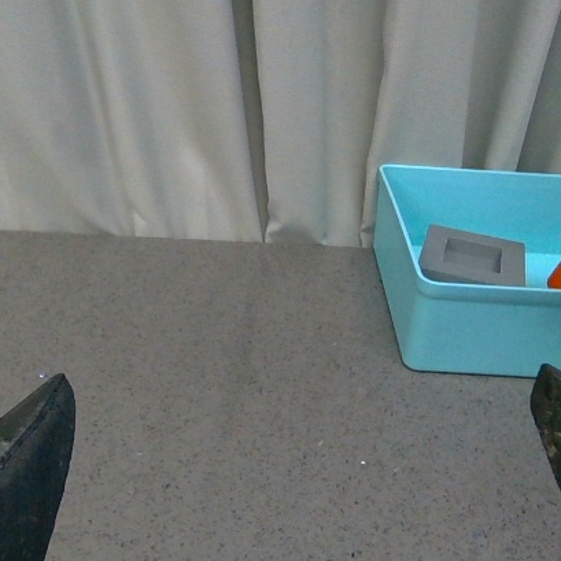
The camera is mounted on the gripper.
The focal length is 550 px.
Q: You're trying to reach the blue box near (454, 327). Move left or right?
A: right
Q: What's the approach-axis offset to the blue box near (454, 327) from the fingertips?
A: ~11.6 in
